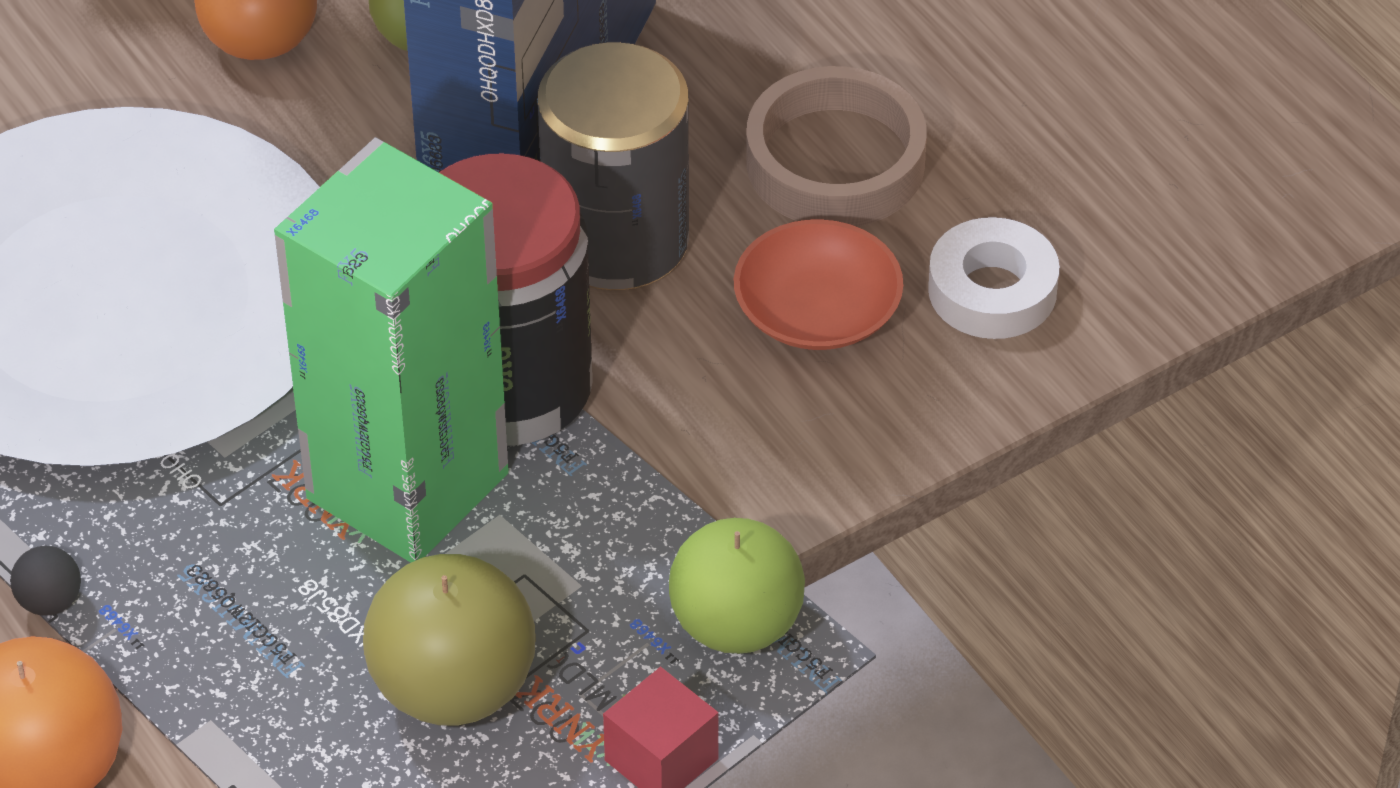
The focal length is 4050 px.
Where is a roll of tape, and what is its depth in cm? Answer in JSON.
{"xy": [987, 303], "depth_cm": 201.5}
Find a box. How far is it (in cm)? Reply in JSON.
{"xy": [395, 348], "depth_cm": 180.9}
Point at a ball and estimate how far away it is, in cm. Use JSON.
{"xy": [45, 580], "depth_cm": 188.8}
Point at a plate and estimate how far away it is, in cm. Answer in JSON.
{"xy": [138, 283], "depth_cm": 204.1}
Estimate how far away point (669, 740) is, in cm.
182.0
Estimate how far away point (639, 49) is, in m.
2.002
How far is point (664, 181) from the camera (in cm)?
199.4
